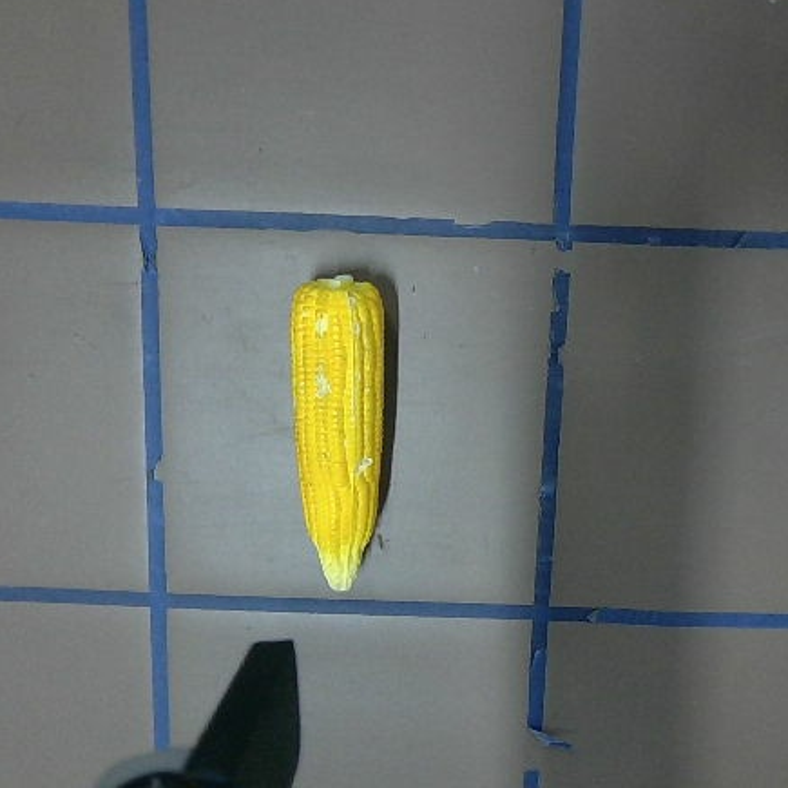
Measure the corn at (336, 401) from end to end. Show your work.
Actual size: about 18.2 cm
Opposite edges: (336, 278), (336, 589)
Apparent size = 589 - 278 = 311 px
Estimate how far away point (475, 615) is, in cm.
52.7
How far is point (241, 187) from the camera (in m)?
0.475
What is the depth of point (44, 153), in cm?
47.0
